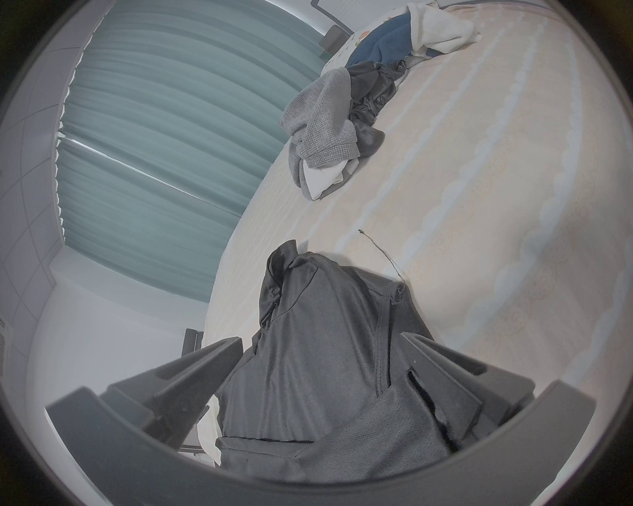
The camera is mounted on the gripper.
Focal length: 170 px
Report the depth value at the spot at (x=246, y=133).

Roughly 110.9 centimetres

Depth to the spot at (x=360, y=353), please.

Roughly 12.7 centimetres

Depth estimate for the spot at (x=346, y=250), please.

Roughly 20.6 centimetres

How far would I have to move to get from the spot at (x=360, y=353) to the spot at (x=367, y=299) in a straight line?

Roughly 4.6 centimetres

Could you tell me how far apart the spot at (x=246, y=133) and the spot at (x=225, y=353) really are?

Roughly 151.0 centimetres

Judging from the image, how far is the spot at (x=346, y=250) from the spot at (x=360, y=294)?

Roughly 7.2 centimetres

